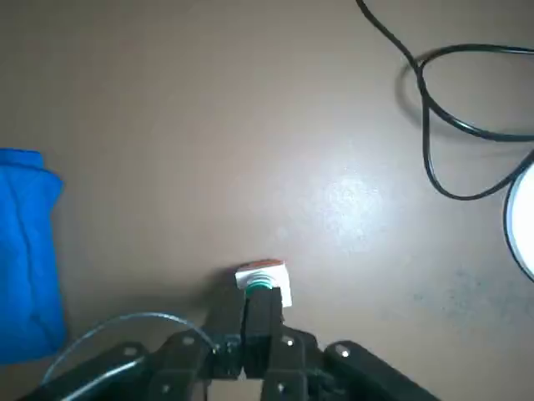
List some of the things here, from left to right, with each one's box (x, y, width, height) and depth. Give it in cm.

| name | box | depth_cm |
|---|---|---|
| blue cloth | [0, 149, 65, 215] | 25.8 |
| black cable | [355, 0, 179, 200] | 27.2 |

